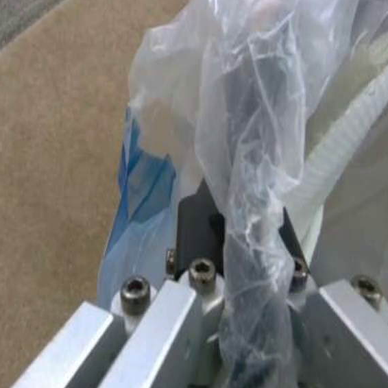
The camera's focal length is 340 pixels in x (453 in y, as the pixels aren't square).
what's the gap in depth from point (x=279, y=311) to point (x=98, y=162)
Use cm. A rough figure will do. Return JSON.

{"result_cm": 38}

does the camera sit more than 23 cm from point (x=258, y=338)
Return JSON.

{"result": false}

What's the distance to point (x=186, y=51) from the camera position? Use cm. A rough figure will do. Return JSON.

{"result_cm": 13}

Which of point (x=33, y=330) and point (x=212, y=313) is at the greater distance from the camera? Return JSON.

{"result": "point (x=33, y=330)"}

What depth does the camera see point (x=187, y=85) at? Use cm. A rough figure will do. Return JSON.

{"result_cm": 14}

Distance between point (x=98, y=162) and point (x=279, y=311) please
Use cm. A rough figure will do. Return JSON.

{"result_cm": 41}

